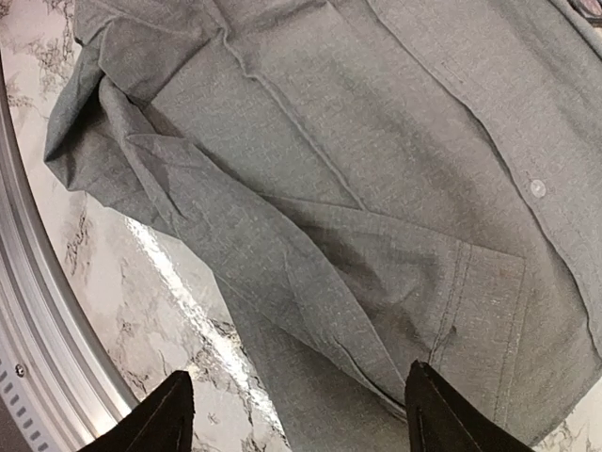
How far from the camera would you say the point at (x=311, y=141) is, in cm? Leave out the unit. 17.9
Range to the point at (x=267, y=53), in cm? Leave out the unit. 19.1
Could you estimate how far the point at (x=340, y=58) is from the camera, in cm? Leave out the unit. 18.6
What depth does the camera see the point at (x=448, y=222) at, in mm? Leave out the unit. 165
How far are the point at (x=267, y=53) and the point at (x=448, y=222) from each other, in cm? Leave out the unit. 15.2
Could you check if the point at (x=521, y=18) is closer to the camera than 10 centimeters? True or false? False.
